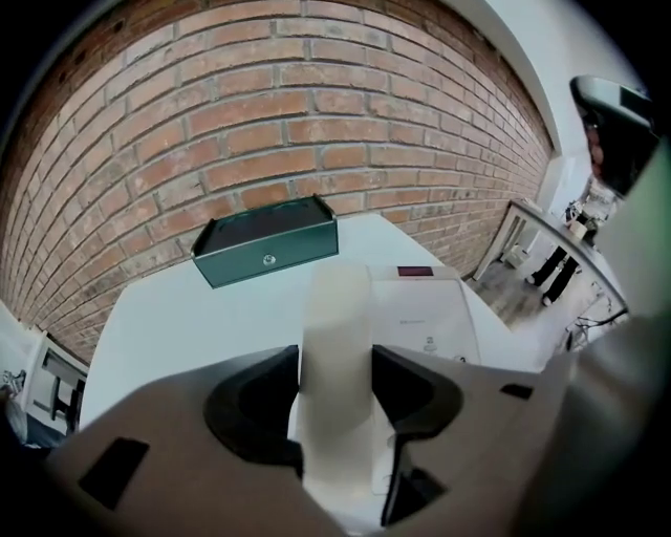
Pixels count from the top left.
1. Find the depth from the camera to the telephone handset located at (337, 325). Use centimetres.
9.6 cm
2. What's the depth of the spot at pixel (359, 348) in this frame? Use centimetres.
8.9 cm
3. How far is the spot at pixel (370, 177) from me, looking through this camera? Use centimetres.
37.1 cm
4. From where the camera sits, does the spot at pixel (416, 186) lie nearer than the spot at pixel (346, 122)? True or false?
false
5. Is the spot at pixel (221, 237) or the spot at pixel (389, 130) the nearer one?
the spot at pixel (221, 237)
